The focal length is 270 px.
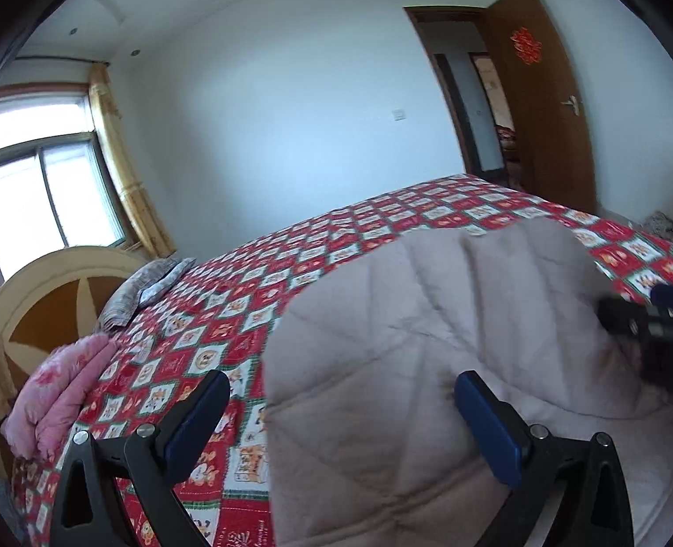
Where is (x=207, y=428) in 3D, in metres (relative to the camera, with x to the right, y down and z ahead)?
(-0.046, 0.053, 0.075)

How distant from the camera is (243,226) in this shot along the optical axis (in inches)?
88.12

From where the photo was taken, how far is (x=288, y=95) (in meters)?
1.819

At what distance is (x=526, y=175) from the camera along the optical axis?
2.190m

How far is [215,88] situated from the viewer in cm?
173.7

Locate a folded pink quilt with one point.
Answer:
(60,386)

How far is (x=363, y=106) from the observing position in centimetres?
186.8

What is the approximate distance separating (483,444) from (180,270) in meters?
1.565

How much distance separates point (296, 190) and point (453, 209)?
1.649 metres

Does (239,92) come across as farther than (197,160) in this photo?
No

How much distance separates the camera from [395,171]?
2075 millimetres

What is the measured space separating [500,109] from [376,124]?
2.722 m

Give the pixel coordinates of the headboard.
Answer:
(44, 293)

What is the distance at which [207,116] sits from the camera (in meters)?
1.835

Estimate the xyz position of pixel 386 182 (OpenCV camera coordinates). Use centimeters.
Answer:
(40.7, -74.7, 211.6)

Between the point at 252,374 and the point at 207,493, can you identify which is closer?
the point at 207,493

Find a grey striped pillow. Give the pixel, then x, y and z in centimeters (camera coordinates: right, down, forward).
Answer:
(127, 293), at (-100.8, 7.6, 101.7)

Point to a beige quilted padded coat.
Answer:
[449,342]

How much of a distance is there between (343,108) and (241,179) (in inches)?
39.83

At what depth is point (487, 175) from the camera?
11.387 feet

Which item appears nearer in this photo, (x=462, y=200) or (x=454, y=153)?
(x=462, y=200)
